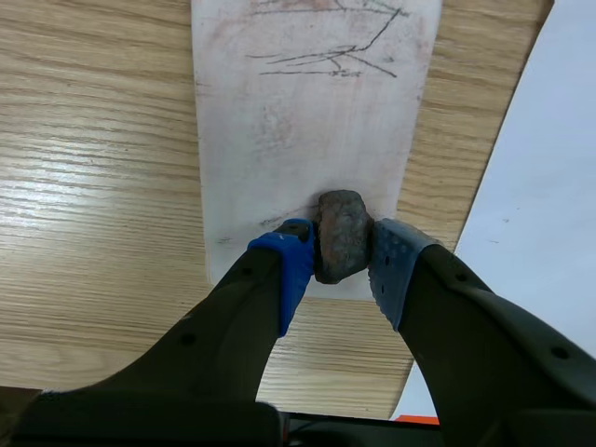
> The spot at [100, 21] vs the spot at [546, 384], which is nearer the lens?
the spot at [546, 384]
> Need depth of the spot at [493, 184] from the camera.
124 millimetres
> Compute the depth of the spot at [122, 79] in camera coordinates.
109 millimetres
